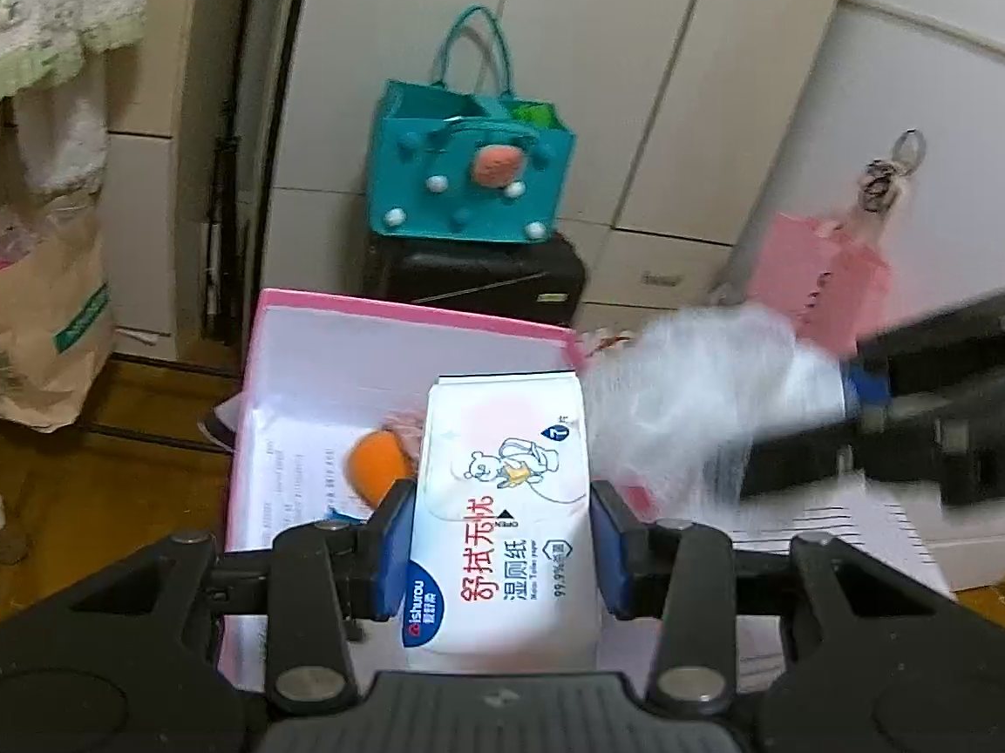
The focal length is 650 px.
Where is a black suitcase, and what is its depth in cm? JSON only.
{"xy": [525, 283], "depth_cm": 105.2}
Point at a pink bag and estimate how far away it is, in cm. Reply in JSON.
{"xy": [820, 271], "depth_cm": 109.7}
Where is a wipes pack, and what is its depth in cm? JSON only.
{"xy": [500, 574], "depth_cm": 13.9}
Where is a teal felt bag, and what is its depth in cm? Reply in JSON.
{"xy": [457, 166], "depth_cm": 92.8}
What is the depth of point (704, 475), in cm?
16.3
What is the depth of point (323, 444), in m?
0.429
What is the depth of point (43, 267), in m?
0.823
